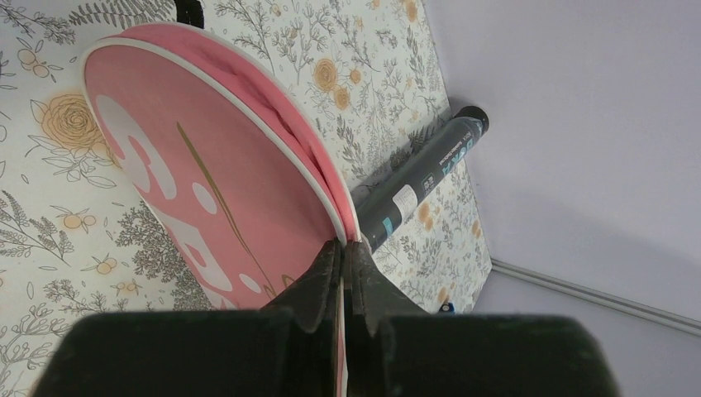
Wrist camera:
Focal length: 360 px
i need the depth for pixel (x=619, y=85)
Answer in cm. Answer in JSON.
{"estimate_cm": 51.5}
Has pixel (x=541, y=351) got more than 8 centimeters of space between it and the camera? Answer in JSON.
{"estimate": false}
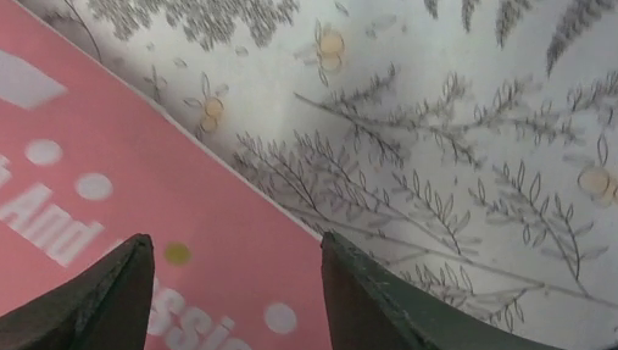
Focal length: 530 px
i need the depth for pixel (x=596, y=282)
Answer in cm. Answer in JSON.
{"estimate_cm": 19.1}
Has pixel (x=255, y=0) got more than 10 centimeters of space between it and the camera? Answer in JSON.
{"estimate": true}
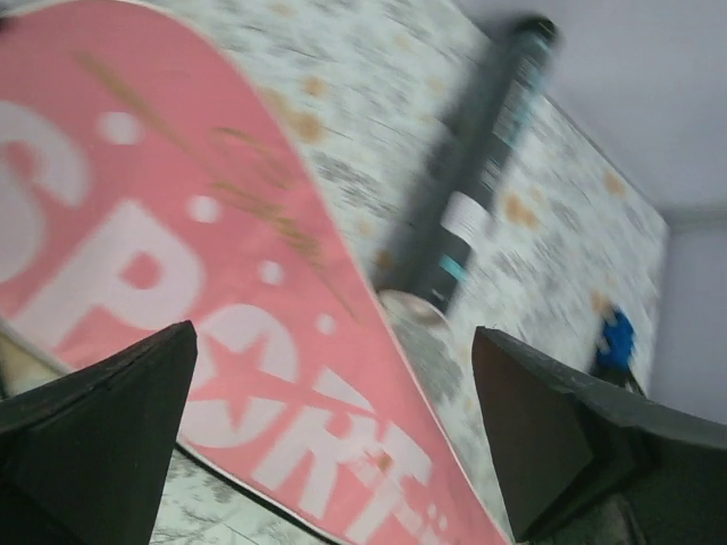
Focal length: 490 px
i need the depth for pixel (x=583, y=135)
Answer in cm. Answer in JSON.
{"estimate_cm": 76.5}
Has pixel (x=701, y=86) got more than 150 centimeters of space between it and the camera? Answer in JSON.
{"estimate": false}
